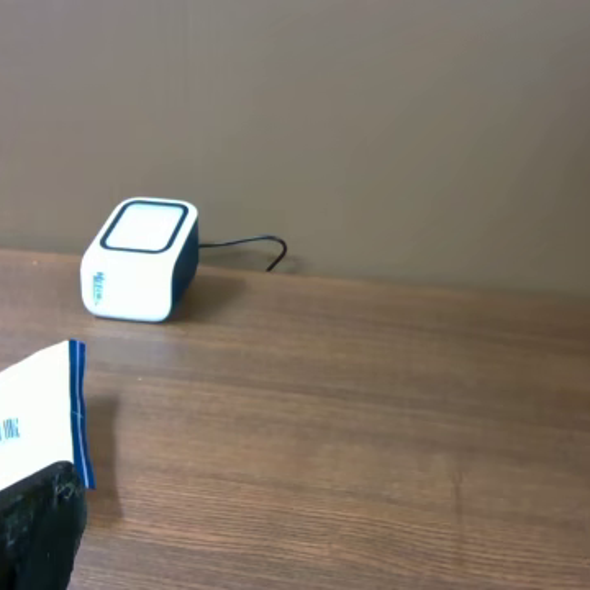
Question: I'm aiming for the printed barcode at (5, 431): left or right from here?
Answer: left

Question: Give the along-axis distance from the fingertip plane to the printed barcode at (5, 431). A rough figure will do.
Answer: ~0.17 m

